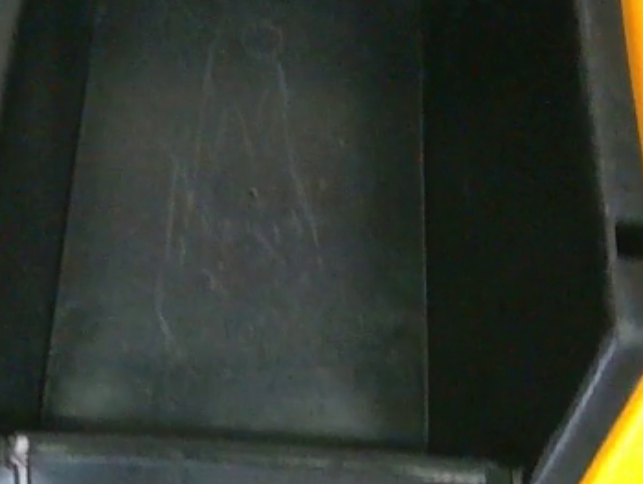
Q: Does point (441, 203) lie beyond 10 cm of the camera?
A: yes
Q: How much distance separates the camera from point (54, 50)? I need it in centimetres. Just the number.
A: 14.8
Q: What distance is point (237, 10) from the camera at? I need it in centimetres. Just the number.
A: 21.4
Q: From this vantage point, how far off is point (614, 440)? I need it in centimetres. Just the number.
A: 13.5
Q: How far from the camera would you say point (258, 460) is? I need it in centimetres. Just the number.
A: 13.2
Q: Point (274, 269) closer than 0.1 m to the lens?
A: no
